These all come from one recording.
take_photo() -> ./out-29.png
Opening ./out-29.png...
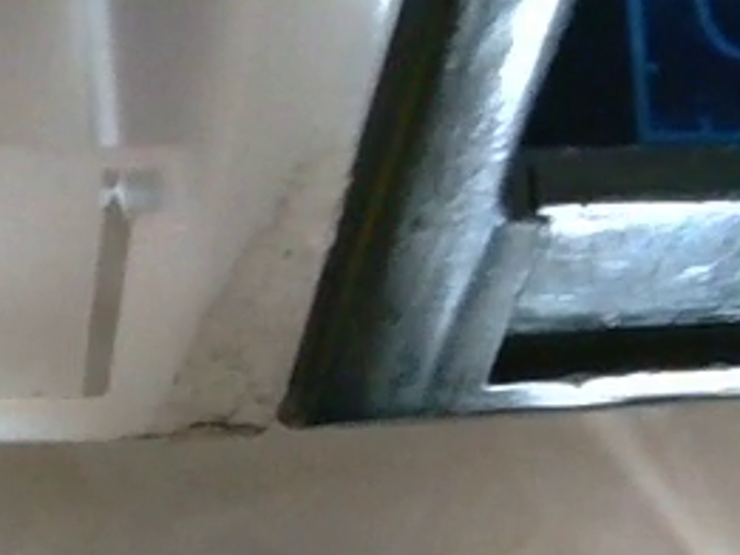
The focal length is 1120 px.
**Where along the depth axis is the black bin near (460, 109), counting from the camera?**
The camera is 77 mm from the black bin near (460, 109).

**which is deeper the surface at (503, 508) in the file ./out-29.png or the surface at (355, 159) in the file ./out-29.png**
It would be the surface at (503, 508) in the file ./out-29.png.

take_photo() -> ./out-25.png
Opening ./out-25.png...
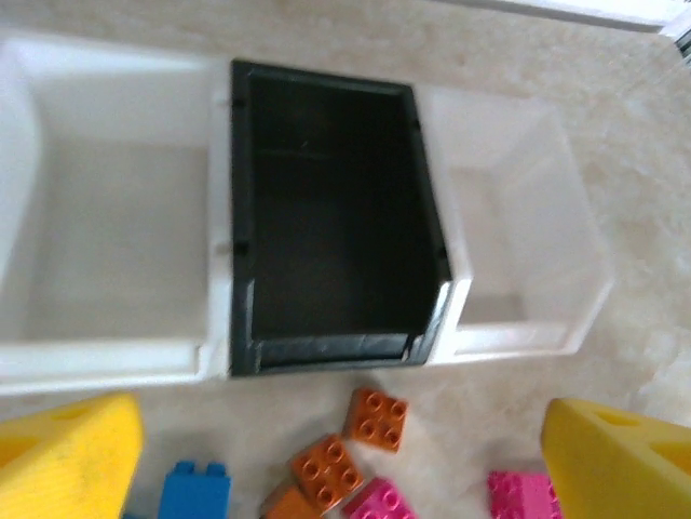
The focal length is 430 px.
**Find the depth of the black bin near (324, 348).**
The black bin near (324, 348) sits about 244 mm away.

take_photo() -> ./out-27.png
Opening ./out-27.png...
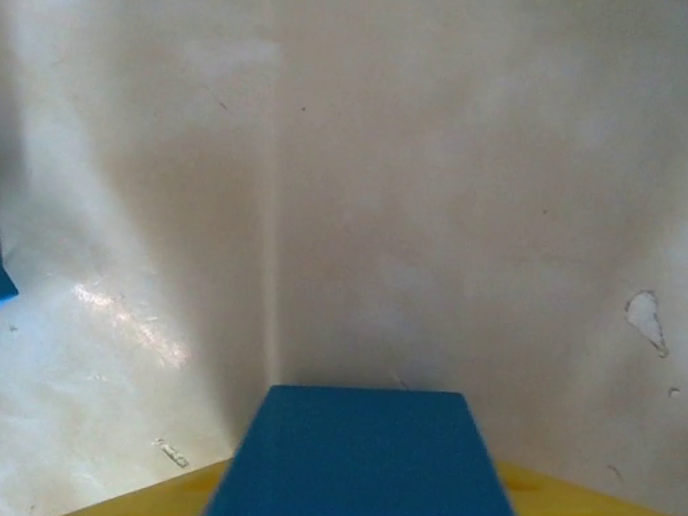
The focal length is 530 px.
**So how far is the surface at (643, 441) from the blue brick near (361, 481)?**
About 58 mm apart.

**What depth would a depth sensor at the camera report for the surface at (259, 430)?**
I'd say 74 mm.

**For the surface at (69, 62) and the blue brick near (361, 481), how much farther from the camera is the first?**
Close to 23 mm.

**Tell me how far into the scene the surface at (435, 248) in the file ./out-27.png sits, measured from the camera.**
Somewhere near 86 mm.

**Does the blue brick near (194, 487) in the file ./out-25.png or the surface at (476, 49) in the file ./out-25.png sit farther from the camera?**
The surface at (476, 49) in the file ./out-25.png is more distant.

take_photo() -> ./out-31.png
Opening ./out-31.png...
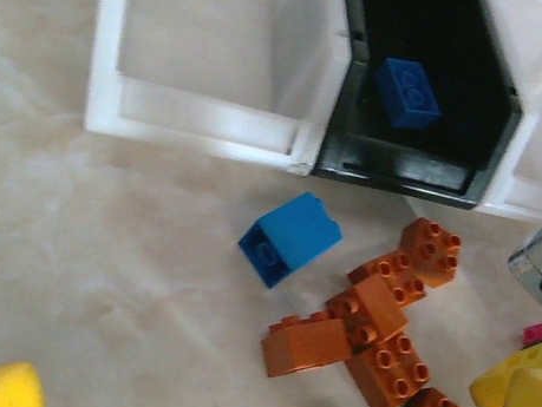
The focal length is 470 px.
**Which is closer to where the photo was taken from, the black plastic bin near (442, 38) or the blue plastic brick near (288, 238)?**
The blue plastic brick, it seems.

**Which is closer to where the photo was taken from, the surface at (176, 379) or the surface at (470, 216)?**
The surface at (176, 379) is the nearer one.

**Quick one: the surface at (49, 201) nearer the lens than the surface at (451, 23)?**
Yes

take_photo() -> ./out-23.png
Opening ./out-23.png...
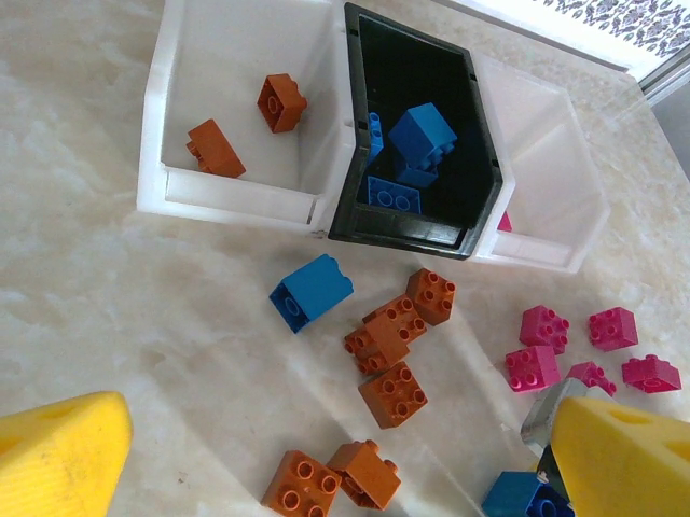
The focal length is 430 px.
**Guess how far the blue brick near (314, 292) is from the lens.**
That's 266 mm.

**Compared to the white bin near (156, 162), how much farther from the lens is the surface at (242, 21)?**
87 mm, approximately.

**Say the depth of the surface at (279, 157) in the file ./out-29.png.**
Its depth is about 77 mm.

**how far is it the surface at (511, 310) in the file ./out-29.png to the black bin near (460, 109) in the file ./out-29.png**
Looks like 22 mm.

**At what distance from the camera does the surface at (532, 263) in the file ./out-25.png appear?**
331 mm, roughly.

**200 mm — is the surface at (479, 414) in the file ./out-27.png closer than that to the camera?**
Yes

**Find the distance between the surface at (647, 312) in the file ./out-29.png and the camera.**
The surface at (647, 312) in the file ./out-29.png sits about 102 mm away.

